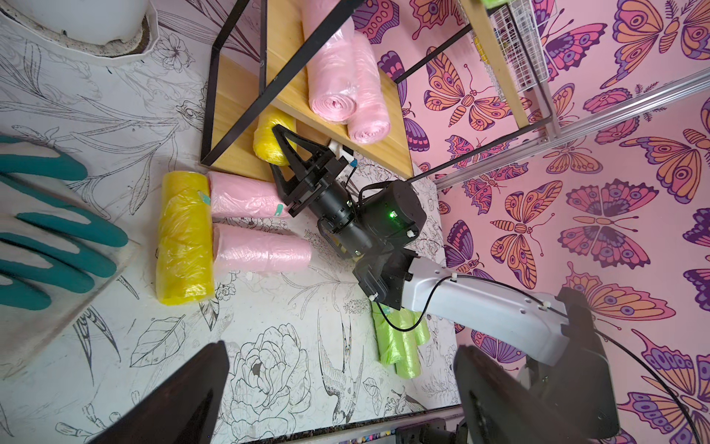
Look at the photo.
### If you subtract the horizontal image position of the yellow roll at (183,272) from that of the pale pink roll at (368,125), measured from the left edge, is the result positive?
yes

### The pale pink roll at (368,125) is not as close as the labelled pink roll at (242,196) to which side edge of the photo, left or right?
left

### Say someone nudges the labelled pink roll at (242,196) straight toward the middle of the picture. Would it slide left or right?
right

